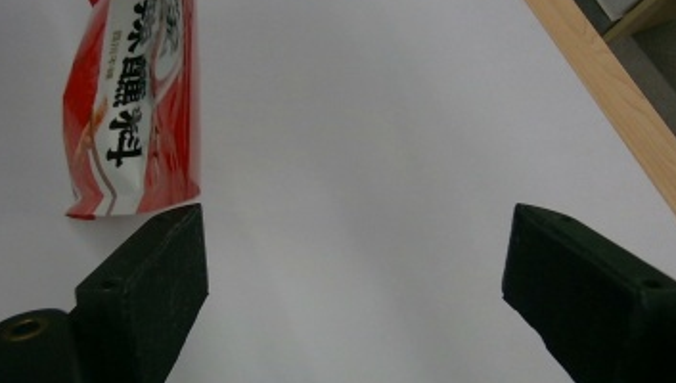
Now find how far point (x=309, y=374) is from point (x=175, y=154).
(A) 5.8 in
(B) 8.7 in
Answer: (A) 5.8 in
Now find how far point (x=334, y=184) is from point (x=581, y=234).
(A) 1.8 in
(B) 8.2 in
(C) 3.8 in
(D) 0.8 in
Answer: (B) 8.2 in
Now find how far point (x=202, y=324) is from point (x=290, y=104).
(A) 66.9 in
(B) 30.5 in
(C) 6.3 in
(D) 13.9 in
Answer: (C) 6.3 in
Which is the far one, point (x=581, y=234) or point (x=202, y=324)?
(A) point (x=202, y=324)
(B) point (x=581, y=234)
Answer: (A) point (x=202, y=324)
